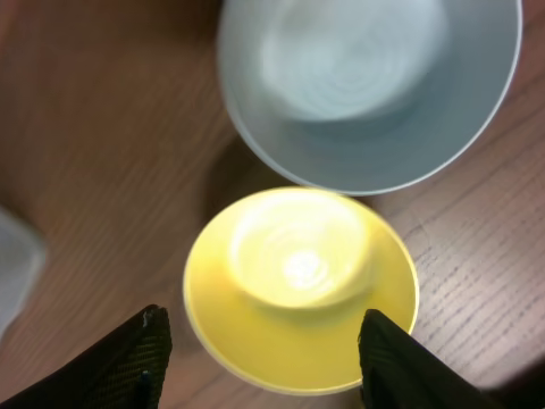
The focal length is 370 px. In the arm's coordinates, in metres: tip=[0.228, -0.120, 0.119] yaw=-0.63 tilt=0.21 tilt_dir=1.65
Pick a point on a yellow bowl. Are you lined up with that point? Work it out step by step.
Yellow bowl: at (277, 335)
Where the gripper would land: (291, 202)
Error right in the picture ≈ -0.006 m
Error up in the picture ≈ -0.084 m
Picture right, in the arm's axes = (cos(yaw), sin(yaw)) = (cos(-0.63), sin(-0.63)) = (0.808, -0.589)
Picture up, in the arm's axes = (-sin(yaw), cos(yaw)) = (0.589, 0.808)
Move = error right × picture right + error up × picture up = -0.006 × (0.808, -0.589) + (-0.084) × (0.589, 0.808) = (-0.054, -0.064) m
Target = tip + move = (0.228, -0.120) + (-0.054, -0.064) = (0.174, -0.184) m
Distance to move = √((-0.054)² + (-0.064)²) = 0.084 m
Lined up (within 0.02 m)? 0.084 ≥ 0.02, so no
